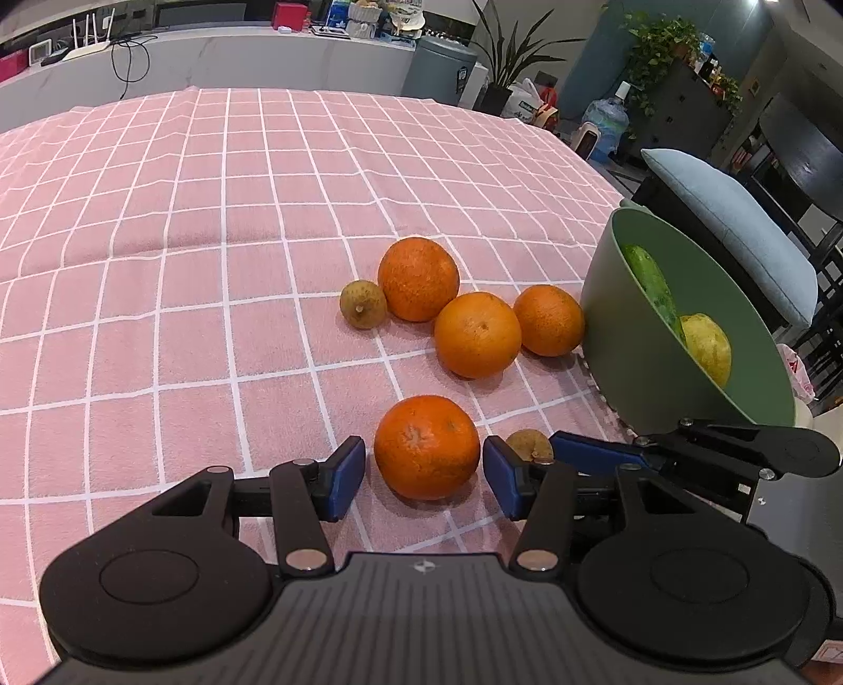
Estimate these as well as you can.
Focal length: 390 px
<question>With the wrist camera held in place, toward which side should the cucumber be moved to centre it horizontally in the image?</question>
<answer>left</answer>
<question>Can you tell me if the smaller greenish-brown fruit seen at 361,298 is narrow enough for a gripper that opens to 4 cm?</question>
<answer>yes</answer>
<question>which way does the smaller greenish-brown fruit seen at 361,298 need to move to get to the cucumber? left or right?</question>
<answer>right</answer>
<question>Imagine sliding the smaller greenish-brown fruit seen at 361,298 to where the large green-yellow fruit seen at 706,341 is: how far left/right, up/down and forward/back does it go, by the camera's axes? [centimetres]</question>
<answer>23.4 right, then 1.9 down, then 3.3 forward</answer>
